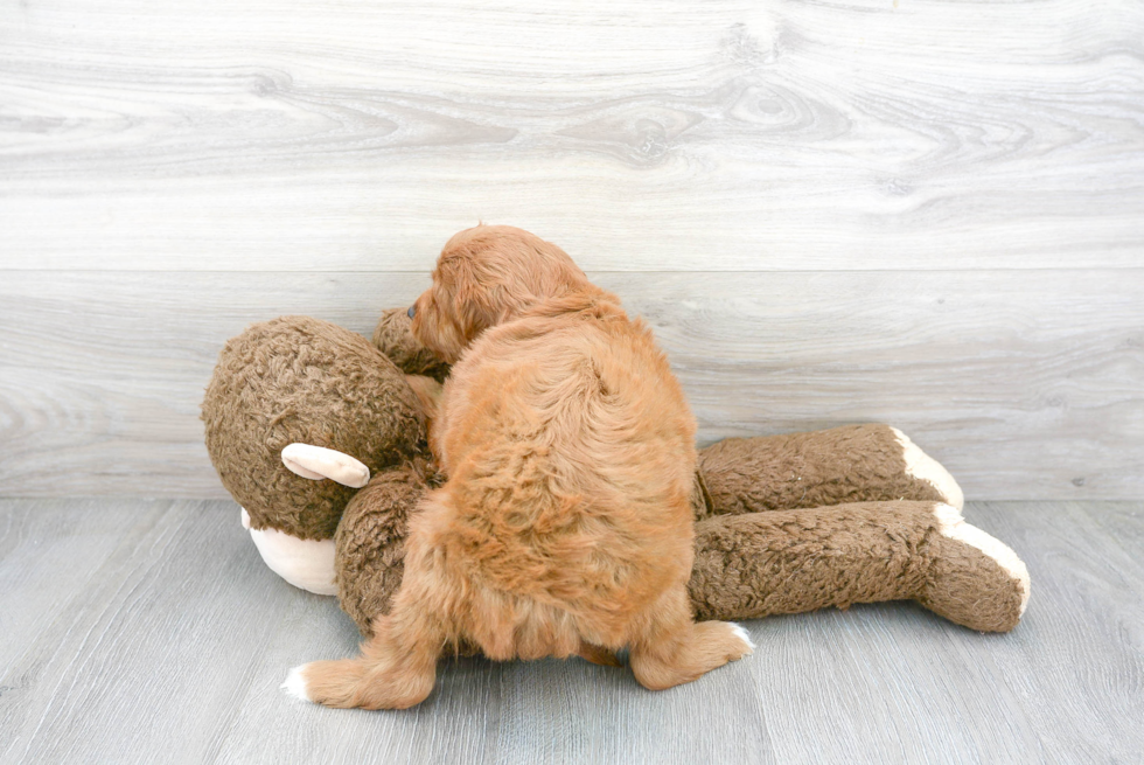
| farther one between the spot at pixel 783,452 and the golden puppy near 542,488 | The spot at pixel 783,452 |
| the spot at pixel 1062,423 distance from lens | 87 cm |
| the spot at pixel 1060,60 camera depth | 77 cm |
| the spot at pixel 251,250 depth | 80 cm |
